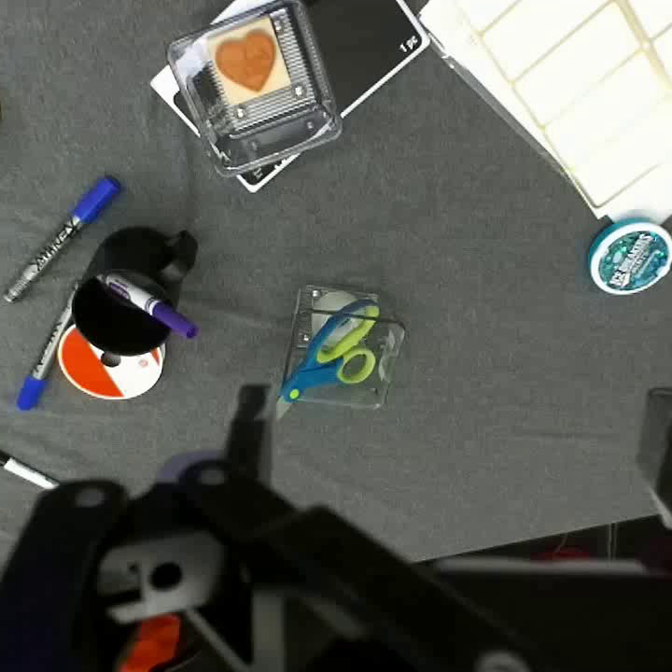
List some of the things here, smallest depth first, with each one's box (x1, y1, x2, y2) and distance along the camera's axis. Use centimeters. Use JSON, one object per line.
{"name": "clear plastic container", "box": [168, 0, 342, 175], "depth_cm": 53.3}
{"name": "purple marker", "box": [99, 274, 199, 339], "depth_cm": 56.0}
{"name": "black mug", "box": [72, 228, 198, 357], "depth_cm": 56.6}
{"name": "blue marker", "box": [4, 176, 122, 302], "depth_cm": 59.5}
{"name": "blue and green scissors", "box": [277, 299, 380, 418], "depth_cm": 66.2}
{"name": "clear plastic container", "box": [282, 285, 406, 409], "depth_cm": 68.0}
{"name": "blue marker", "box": [17, 283, 79, 411], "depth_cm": 69.4}

